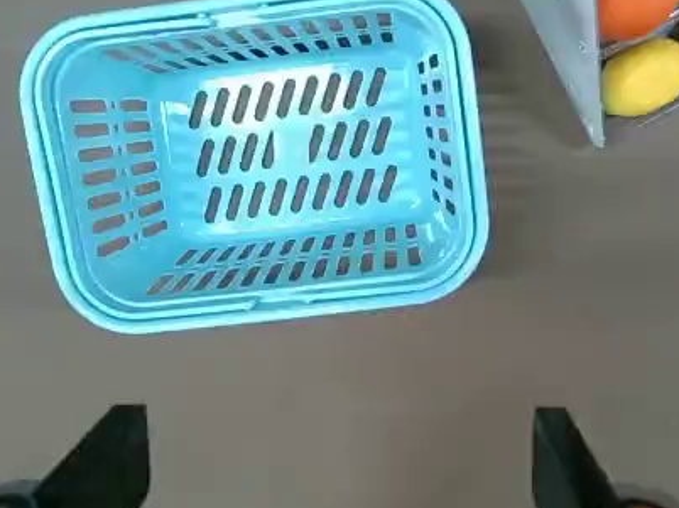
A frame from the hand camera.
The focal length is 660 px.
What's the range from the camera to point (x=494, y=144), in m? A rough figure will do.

About 0.62 m from the camera.

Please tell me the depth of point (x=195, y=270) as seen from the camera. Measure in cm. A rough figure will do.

I'd say 58 cm.

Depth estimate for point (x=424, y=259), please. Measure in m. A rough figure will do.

I'd estimate 0.51 m.

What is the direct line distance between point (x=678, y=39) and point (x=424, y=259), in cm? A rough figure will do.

Straight line: 32 cm.

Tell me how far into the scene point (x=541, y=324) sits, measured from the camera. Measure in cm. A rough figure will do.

I'd estimate 66 cm.

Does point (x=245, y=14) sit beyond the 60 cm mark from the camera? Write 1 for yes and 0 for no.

0

